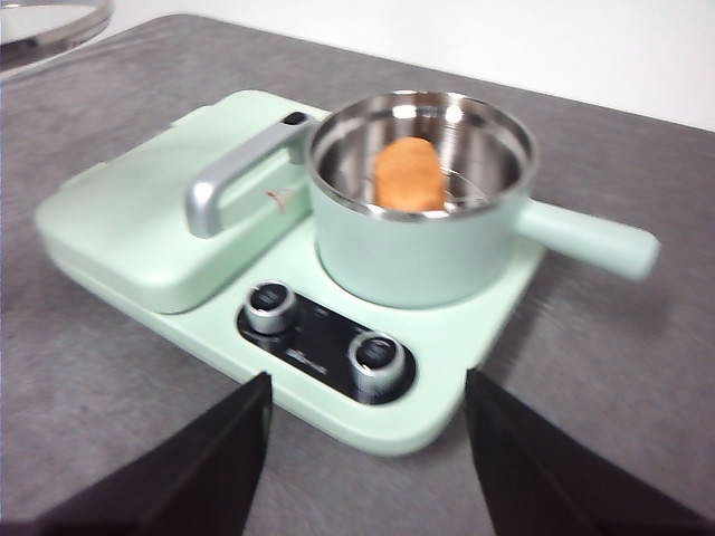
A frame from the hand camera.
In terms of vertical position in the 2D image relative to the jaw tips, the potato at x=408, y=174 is further up.
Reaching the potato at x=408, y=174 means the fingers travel 2.7 cm to the right, 0.9 cm up and 22.4 cm forward.
